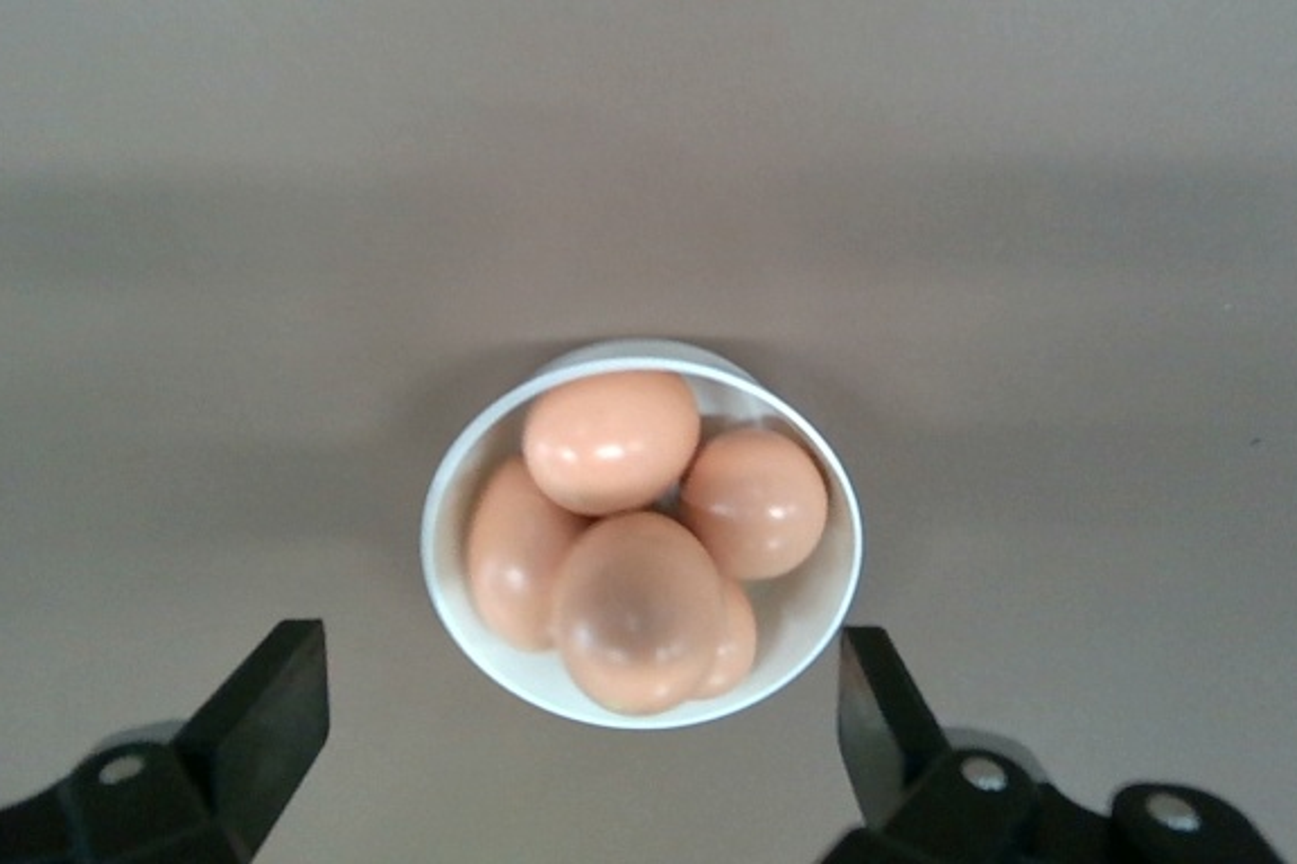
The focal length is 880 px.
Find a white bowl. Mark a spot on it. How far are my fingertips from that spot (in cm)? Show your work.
Where the fingertips would meet: pixel (590, 643), depth ≈ 16.4 cm
White bowl: pixel (792, 623), depth ≈ 25.2 cm
Ahead = object depth - fingertip depth = 25.2 - 16.4 = 8.8 cm
Right of the fingertips ≈ 5.3 cm
Down from the fingertips ≈ 2.6 cm
Distance = √(ahead² + right² + down²) = √(8.8² + 5.3² + 2.6²) = 10.6 cm
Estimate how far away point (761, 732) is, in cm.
31.6
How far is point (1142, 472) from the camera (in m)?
0.28
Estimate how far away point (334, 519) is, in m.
0.29
